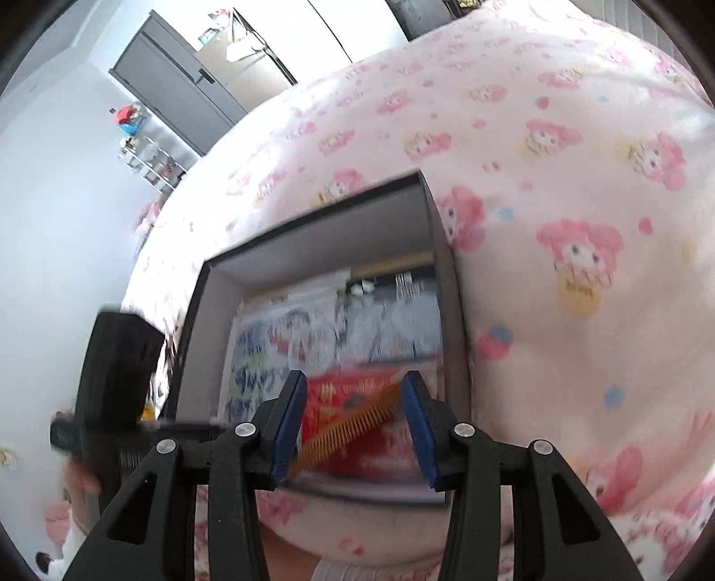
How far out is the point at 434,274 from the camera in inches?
8.91

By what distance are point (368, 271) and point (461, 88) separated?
1.471ft

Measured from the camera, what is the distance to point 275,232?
0.893ft

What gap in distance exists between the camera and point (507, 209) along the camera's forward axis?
239 millimetres

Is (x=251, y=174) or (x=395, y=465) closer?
(x=395, y=465)

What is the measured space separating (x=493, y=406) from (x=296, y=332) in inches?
7.72

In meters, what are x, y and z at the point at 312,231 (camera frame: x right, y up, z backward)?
(-0.040, 0.075, -0.266)

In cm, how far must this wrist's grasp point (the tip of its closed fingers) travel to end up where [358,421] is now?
8.0

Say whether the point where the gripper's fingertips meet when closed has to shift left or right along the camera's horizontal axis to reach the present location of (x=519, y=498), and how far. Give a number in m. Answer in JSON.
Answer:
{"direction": "right", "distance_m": 0.049}

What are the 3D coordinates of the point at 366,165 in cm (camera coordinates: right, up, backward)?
(2.1, 22.5, -39.9)

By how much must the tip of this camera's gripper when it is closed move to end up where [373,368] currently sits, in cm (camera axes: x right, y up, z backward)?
(1.5, -1.3, -8.6)

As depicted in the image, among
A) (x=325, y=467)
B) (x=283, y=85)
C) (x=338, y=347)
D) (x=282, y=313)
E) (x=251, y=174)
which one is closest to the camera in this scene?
(x=325, y=467)

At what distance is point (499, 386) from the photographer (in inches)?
7.35

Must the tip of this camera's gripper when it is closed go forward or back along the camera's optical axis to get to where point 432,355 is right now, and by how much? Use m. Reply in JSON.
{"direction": "forward", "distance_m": 0.066}

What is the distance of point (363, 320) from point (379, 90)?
0.612 meters

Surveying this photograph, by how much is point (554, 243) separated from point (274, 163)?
1.900 ft

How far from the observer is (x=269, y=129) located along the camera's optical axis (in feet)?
2.334

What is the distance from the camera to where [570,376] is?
6.06 inches

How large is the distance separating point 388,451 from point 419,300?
0.120 metres

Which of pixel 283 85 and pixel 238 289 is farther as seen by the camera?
pixel 283 85

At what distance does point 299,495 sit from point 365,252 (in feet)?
0.863

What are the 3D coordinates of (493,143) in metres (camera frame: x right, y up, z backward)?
(0.188, 0.218, -0.288)

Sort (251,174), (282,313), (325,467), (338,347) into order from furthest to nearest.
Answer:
(251,174), (282,313), (338,347), (325,467)

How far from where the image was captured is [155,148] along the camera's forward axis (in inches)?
66.42

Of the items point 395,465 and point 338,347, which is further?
point 338,347

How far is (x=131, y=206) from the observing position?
1.633 metres

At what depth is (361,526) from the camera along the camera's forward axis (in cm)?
18.5
